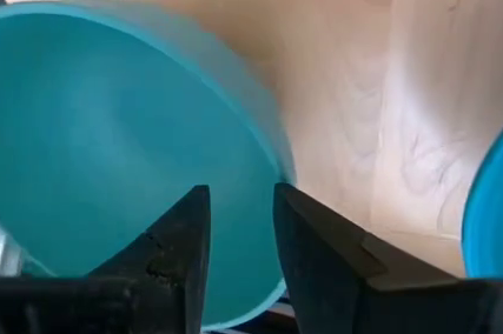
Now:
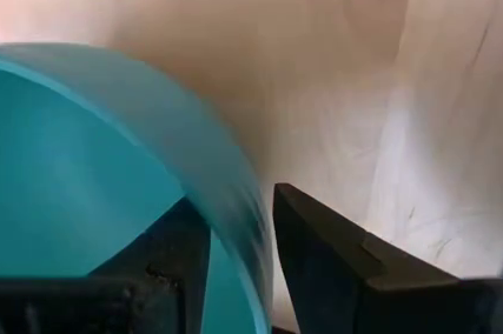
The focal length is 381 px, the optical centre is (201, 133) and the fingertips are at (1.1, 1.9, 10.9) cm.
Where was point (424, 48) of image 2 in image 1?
out of view
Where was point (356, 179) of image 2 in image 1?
[364, 118]
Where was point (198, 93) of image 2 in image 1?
[226, 42]
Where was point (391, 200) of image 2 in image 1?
[397, 133]
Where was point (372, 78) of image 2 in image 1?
[372, 25]
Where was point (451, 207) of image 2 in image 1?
[449, 135]
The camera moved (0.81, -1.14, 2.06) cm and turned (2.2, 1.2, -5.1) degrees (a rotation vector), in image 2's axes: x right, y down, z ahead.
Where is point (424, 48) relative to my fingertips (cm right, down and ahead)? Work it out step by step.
Match in image 1: out of view, so can't triangulate
Depth ~ 11.4 cm
Right of the camera = (x - centre x) * depth / focal length = (424 - 201) * 11.4 / 381 = 6.7 cm
Down from the camera = (y - centre y) * depth / focal length = (48 - 133) * 11.4 / 381 = -2.5 cm
Offset = (right, down, depth) - fingertips = (6.7, -2.5, 11.4) - (1.1, 1.9, 10.9) = (5.6, -4.4, 0.5) cm
Between the fingers? no
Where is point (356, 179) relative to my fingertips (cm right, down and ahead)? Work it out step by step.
Match in image 1: (364, 118)
Lens distortion: small
With the camera's turn undone = (364, 118) rotated by (-2.2, -1.2, 5.1) degrees = (355, 147)
Parallax in y = 147 - 179 = -32 px
Pixels from centre = 147 - 133 = 14 px
Depth = (focal length * move down - pixels from centre * move ahead) / parallax = (381 * (-1.14) - 14 * 2.06) / (-32) = (-434.34 - 28.84) / (-32) = -463.18 / (-32) = 14.5 cm
Right of the camera = (x - centre x) * depth / focal length = (356 - 201) * 14.5 / 381 = 5.9 cm
Down from the camera = (y - centre y) * depth / focal length = (179 - 133) * 14.5 / 381 = 1.8 cm
Offset = (right, down, depth) - fingertips = (5.9, 1.8, 14.5) - (1.1, 1.9, 10.9) = (4.8, -0.1, 3.6) cm
Between the fingers? no
